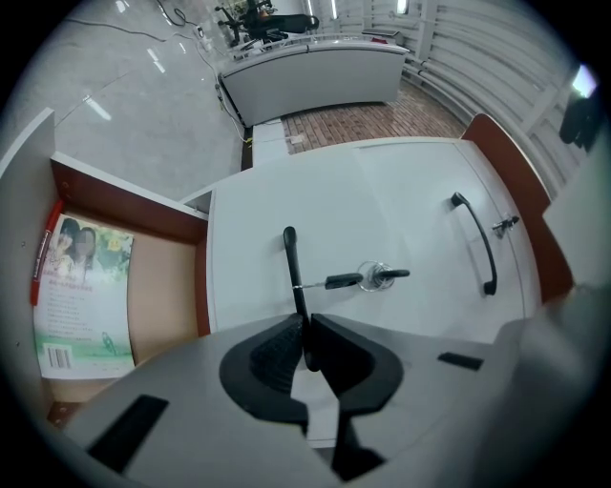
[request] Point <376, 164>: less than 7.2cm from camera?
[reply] No.
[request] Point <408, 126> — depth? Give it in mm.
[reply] Approx. 876mm.
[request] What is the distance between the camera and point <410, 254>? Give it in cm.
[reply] Approx. 11cm.
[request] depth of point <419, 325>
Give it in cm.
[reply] Approx. 11cm.
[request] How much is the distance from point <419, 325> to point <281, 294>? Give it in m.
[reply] Approx. 0.14m.
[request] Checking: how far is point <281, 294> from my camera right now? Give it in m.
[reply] Approx. 0.13m.
